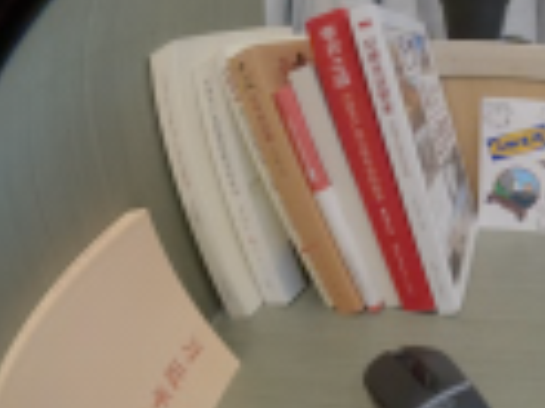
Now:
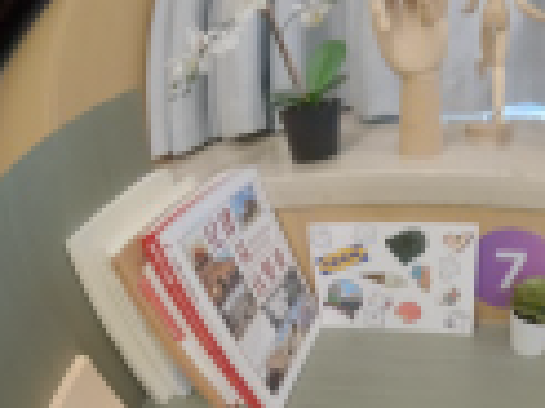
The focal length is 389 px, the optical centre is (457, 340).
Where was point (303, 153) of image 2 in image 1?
[462, 32]
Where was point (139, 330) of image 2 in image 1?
[236, 189]
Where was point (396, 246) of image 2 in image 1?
out of view
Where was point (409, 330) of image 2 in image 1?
out of view
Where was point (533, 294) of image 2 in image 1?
out of view
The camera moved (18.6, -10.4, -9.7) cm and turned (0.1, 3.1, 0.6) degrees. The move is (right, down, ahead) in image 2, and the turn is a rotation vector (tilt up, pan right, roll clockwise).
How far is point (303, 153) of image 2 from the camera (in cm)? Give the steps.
In image 1: (462, 32)
Lens distortion: too large to triangulate
Depth by eye ≈ 42.6 cm
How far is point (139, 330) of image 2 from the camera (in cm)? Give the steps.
In image 1: (236, 189)
Lens distortion: too large to triangulate
Depth by eye ≈ 33.9 cm
